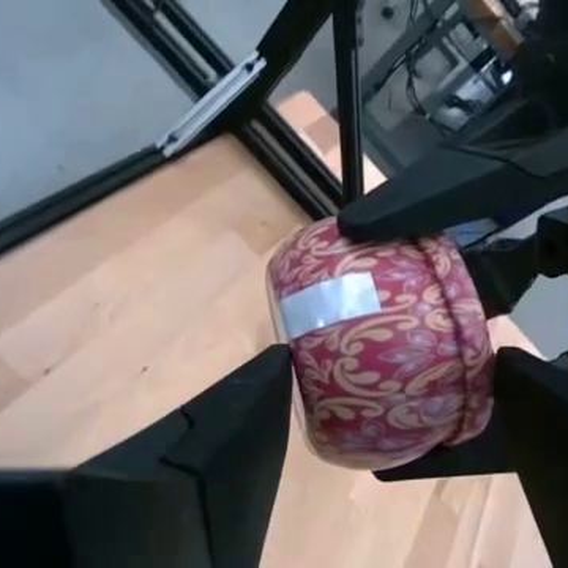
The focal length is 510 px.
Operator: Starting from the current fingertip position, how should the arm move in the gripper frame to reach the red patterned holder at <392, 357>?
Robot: left: 0.003 meters, then up: 0.007 meters, then back: 0.008 meters
